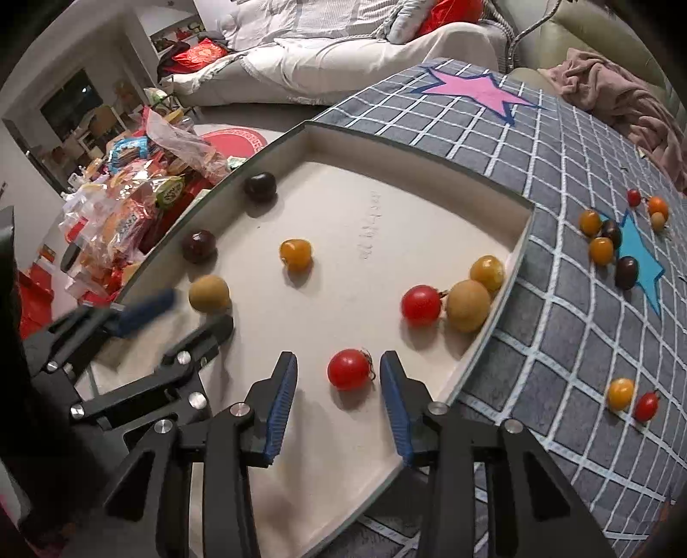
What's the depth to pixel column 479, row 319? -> Approximately 12.0 cm.
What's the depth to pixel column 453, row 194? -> Approximately 16.7 cm.
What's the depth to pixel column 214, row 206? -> Approximately 18.8 cm.
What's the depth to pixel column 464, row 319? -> Approximately 12.2 cm.
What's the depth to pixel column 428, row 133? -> Approximately 22.5 cm.
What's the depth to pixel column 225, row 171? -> Approximately 53.9 cm.
